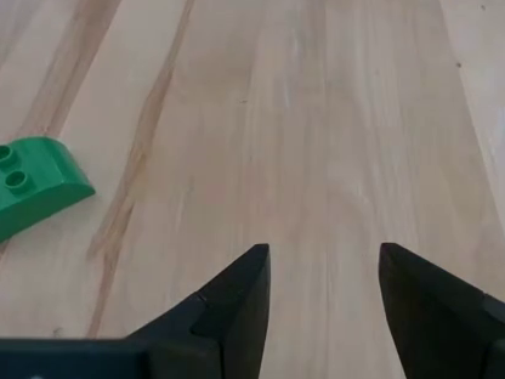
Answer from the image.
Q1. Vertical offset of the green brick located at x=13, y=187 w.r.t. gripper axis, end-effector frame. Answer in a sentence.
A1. Moving 0.5 cm up aligns it.

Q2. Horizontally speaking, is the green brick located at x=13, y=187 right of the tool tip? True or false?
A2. False

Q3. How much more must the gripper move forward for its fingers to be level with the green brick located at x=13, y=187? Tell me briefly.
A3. The green brick located at x=13, y=187: 4.4 cm.

